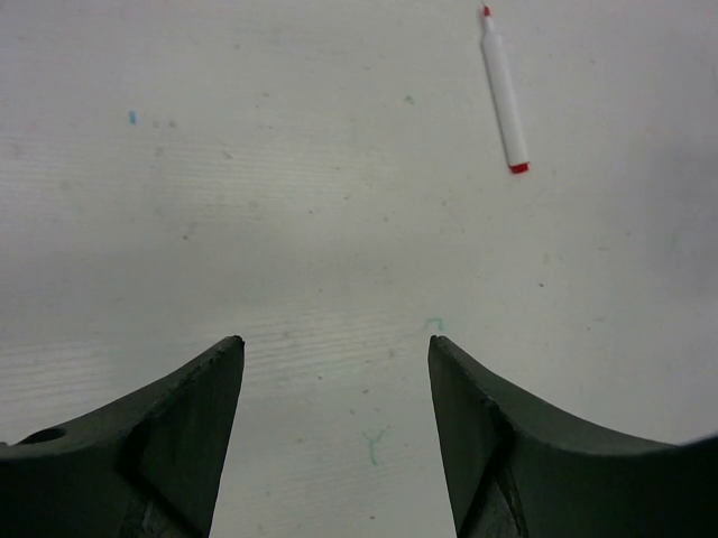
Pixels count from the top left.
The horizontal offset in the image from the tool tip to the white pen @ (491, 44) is 0.095 m right.
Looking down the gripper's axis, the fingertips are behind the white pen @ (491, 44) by 0.230 m.
